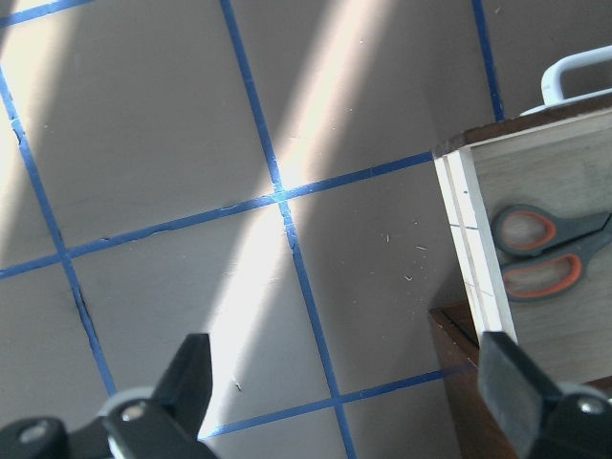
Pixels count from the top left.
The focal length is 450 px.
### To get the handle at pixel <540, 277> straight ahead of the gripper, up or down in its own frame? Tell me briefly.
It's down.

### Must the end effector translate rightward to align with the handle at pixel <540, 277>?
yes

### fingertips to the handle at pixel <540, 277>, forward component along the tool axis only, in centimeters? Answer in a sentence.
The fingertips would draw even with the handle at pixel <540, 277> after a forward move of 19.1 centimeters.

